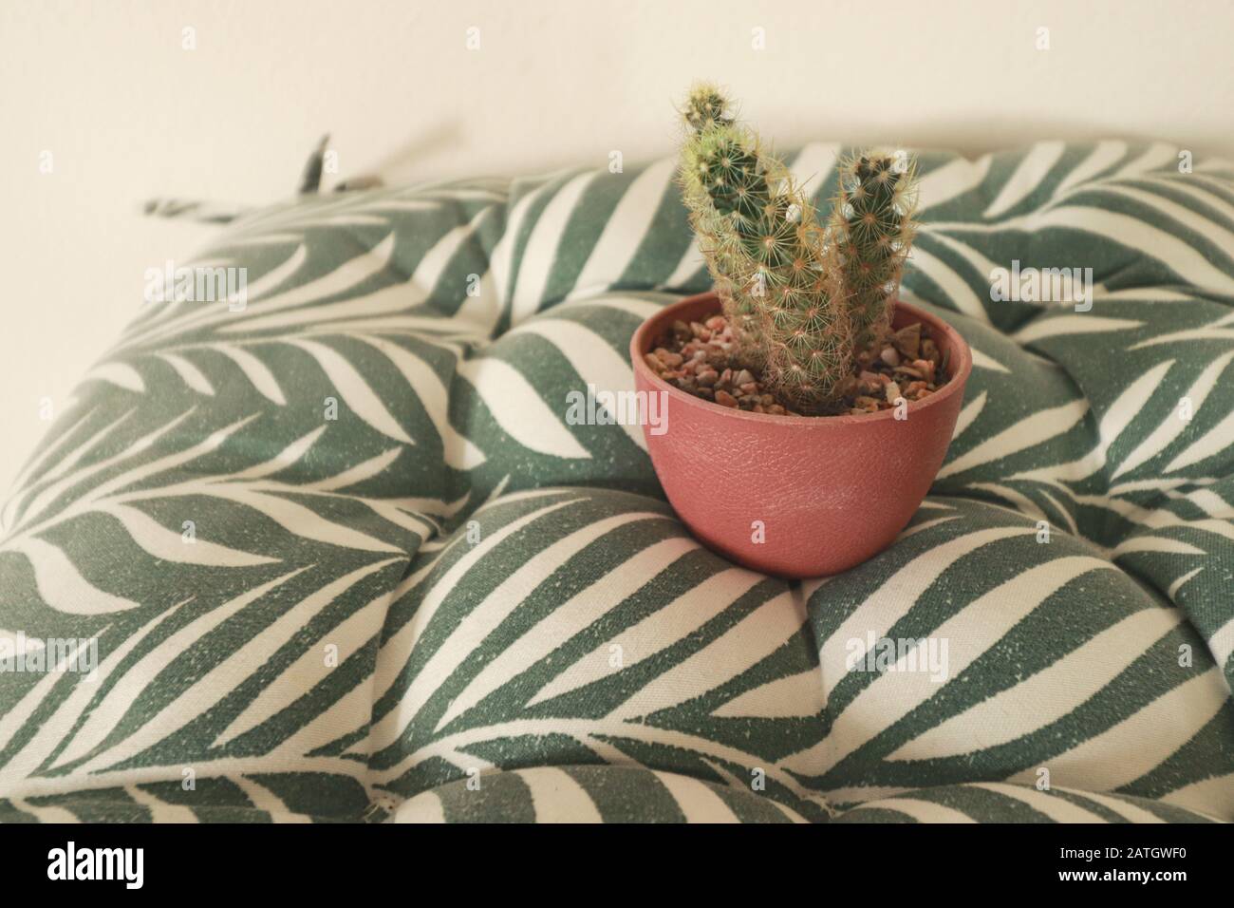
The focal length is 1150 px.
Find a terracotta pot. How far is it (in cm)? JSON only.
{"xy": [797, 463], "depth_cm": 32.2}
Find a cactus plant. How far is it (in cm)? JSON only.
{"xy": [794, 255], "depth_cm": 30.6}
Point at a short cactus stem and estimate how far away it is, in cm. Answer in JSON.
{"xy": [874, 236], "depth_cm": 32.2}
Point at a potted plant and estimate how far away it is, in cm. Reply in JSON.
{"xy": [797, 360], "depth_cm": 32.2}
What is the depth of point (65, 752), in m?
0.314
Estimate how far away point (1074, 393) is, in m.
0.412
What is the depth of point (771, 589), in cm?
35.3
